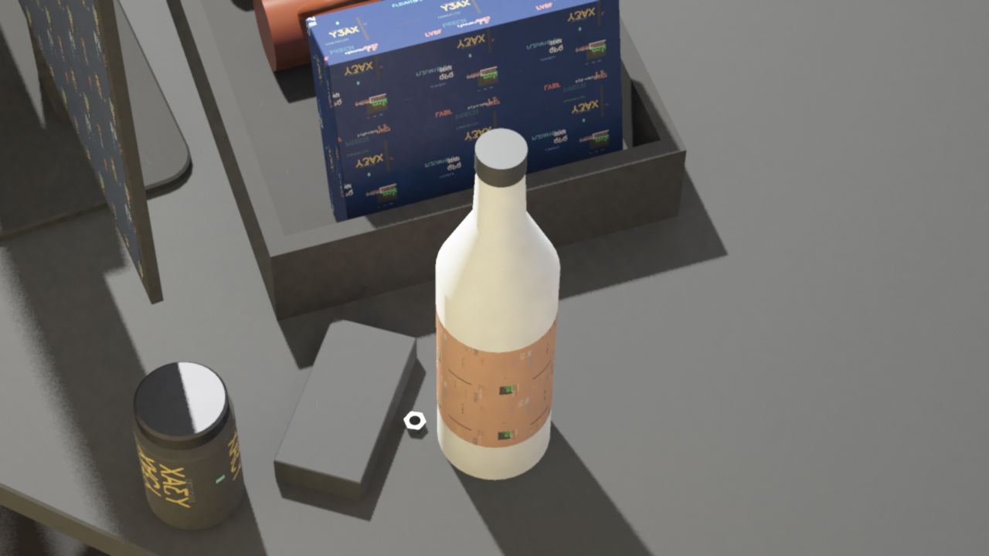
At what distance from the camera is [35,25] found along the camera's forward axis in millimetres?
1585

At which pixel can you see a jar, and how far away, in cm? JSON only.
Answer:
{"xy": [188, 445], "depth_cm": 146.7}

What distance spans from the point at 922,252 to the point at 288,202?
1.496 feet

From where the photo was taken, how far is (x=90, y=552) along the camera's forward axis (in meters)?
2.377

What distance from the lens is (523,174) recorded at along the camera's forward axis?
4.472 feet

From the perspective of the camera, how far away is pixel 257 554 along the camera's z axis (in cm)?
154.0

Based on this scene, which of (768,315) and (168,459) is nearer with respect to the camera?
(168,459)

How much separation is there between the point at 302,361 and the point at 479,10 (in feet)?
0.886

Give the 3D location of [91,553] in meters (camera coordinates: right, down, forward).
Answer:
(-0.404, 0.276, 2.376)

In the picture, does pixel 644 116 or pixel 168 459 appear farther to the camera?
pixel 644 116

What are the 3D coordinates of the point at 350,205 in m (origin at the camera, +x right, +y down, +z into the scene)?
(-0.099, -0.050, 1.633)

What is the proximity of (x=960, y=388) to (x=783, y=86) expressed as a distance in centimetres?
29.0

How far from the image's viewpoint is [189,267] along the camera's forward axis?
167.7 centimetres

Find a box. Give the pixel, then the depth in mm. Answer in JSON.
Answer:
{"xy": [459, 88], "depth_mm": 1599}

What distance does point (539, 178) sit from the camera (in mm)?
1633

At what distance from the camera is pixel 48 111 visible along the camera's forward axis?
5.730ft

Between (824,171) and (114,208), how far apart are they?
53.7cm

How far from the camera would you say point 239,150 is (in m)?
1.643

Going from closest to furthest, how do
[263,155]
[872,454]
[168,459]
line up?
1. [168,459]
2. [872,454]
3. [263,155]
